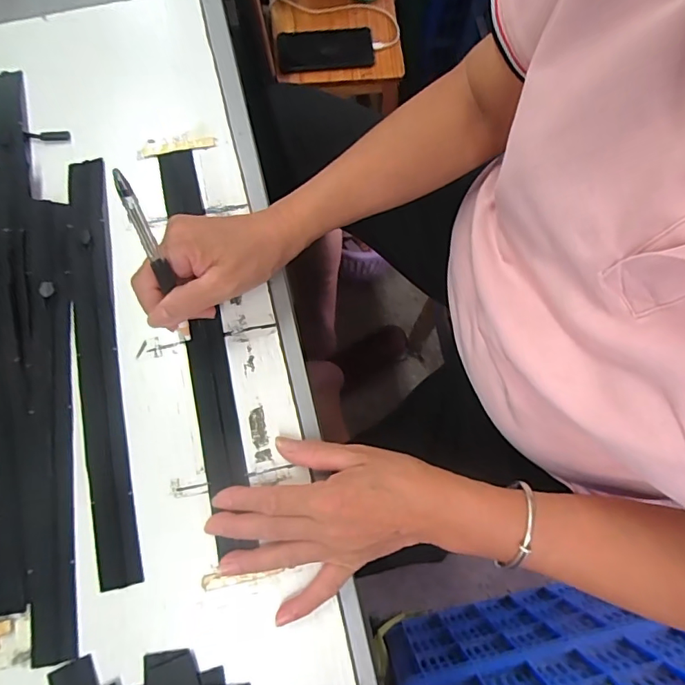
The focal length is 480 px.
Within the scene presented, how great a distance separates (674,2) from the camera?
0.584 feet

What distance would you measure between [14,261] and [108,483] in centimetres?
19.7

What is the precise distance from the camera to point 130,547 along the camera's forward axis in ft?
1.157

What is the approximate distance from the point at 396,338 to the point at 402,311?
2.84 inches

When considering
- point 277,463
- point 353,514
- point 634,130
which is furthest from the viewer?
point 277,463

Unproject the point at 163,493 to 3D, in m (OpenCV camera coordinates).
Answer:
(-0.136, 0.115, 0.362)

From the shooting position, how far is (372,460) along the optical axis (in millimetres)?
344

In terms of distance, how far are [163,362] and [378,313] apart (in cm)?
79.9

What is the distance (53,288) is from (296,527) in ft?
0.896

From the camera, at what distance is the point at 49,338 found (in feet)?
1.257

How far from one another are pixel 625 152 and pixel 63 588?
44.1cm

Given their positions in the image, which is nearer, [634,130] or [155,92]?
[634,130]

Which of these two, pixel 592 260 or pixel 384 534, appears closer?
pixel 592 260

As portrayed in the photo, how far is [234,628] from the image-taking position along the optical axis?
13.51 inches

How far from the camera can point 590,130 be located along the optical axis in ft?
0.731

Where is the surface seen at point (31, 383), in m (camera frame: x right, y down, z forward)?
(-0.244, 0.032, 0.373)

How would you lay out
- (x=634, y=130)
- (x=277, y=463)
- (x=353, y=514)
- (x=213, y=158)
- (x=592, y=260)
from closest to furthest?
(x=634, y=130) < (x=592, y=260) < (x=353, y=514) < (x=277, y=463) < (x=213, y=158)

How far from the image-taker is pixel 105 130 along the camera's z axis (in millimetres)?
430

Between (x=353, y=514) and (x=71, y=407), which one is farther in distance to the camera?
(x=71, y=407)

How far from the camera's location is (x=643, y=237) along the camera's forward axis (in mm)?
209

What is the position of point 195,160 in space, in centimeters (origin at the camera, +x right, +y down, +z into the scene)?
(-13.2, -16.3, 42.8)

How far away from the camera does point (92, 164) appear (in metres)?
0.425

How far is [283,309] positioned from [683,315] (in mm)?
279
